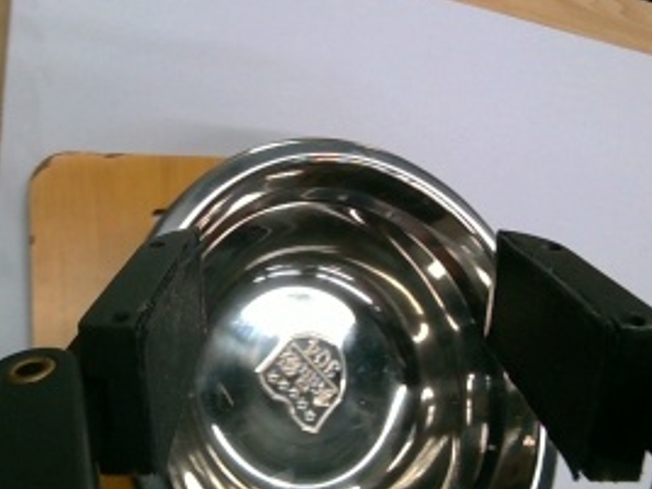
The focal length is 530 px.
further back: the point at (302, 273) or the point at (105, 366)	The point at (302, 273)
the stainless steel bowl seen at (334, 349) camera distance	8 inches
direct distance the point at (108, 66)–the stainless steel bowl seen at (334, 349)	5 inches
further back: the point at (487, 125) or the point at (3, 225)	The point at (487, 125)
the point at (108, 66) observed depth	8 inches
